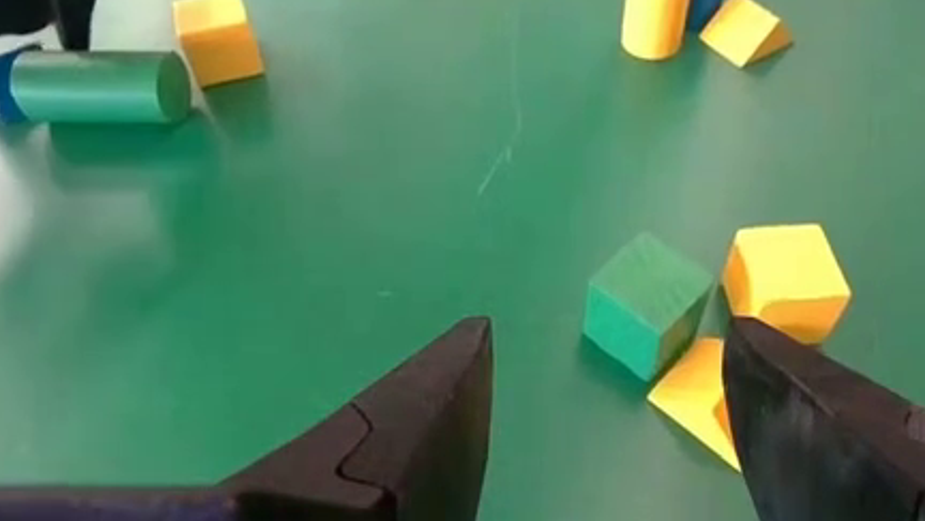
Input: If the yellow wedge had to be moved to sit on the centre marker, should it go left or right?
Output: Left.
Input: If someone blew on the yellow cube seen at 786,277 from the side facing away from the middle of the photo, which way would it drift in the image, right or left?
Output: Left.
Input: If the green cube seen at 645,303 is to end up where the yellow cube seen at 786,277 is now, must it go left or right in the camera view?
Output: Right.
